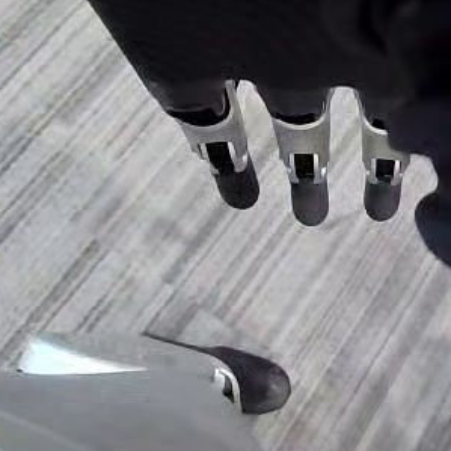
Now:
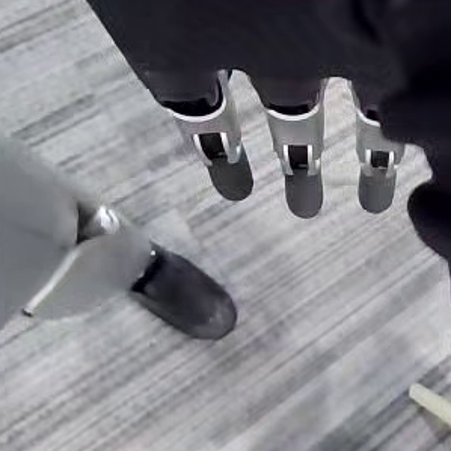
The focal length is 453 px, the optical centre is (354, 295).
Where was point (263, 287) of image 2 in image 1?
[302, 344]
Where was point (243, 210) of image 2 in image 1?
[261, 279]
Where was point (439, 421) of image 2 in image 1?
out of view
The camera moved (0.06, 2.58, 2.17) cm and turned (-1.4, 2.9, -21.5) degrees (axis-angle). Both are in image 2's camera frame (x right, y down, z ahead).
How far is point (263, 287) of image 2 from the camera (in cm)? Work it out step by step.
Match in image 1: (302, 344)
Lens distortion: small
With the camera's turn undone = (302, 344) rotated by (1.4, -2.9, 21.5) degrees = (267, 307)
Disparity in y = 307 - 287 = 20 px
Pixels from centre = 307 - 295 = 12 px
Depth = (focal length × move down - pixels from centre × move ahead) / disparity = (453 × 2.58 - 12 × 2.17) / 20 = (1168.74 - 26.04) / 20 = 1142.7 / 20 = 57.1 cm
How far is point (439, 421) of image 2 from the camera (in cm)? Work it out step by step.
Match in image 1: out of view, so can't triangulate
Estimated depth ≈ 66.6 cm
